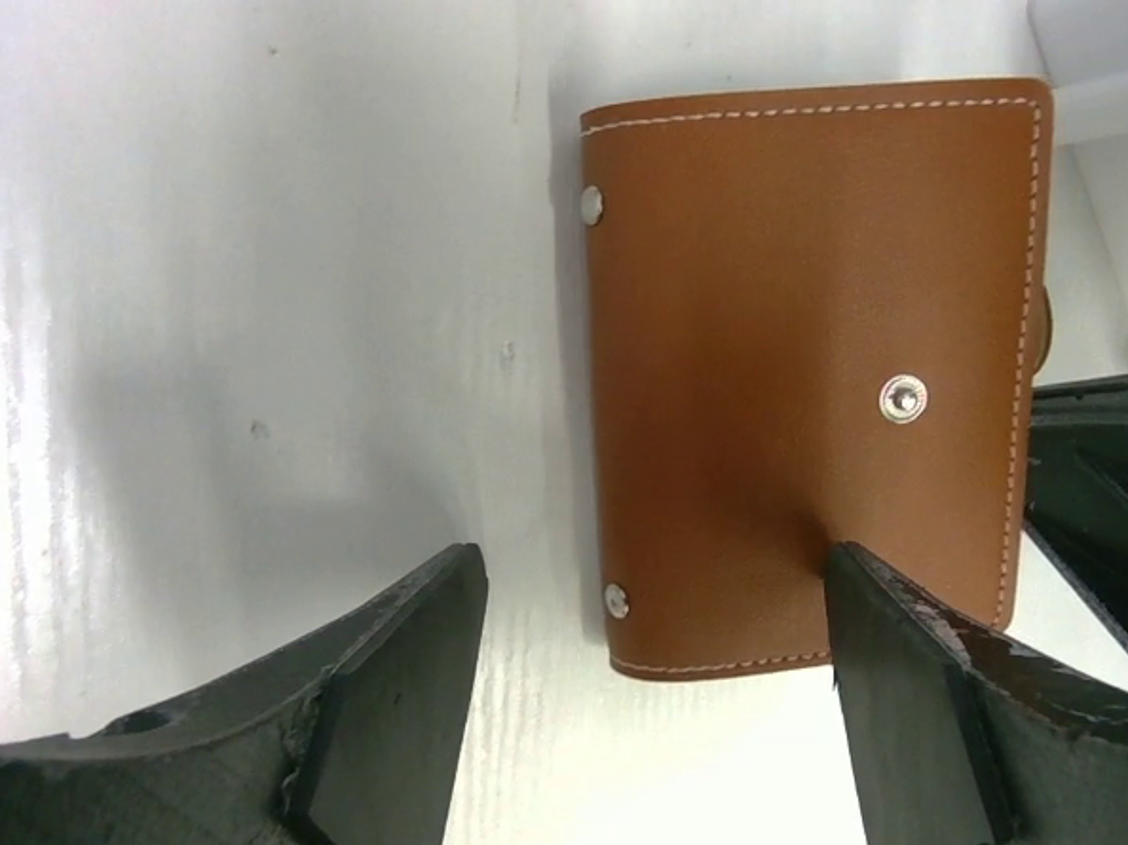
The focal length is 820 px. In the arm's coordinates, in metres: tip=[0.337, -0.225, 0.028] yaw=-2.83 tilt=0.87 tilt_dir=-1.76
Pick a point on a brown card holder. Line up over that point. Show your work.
Brown card holder: pixel (815, 217)
Going straight down, the gripper lands at: (651, 559)
Offset right in the image ≈ 0.023 m
Offset up in the image ≈ 0.060 m
Image right, in the arm's axes = (cos(yaw), sin(yaw)) = (cos(-2.83), sin(-2.83)) = (-0.952, -0.307)
Image up, in the arm's axes = (-sin(yaw), cos(yaw)) = (0.307, -0.952)
Move = offset right × image right + offset up × image up = 0.023 × (-0.952, -0.307) + 0.060 × (0.307, -0.952) = (-0.003, -0.064) m
New position = tip + move = (0.337, -0.225) + (-0.003, -0.064) = (0.334, -0.289) m
Length of the move = √((-0.003)² + (-0.064)²) = 0.064 m
Lined up before moving (within 0.02 m)? 0.064 ≥ 0.02, so no
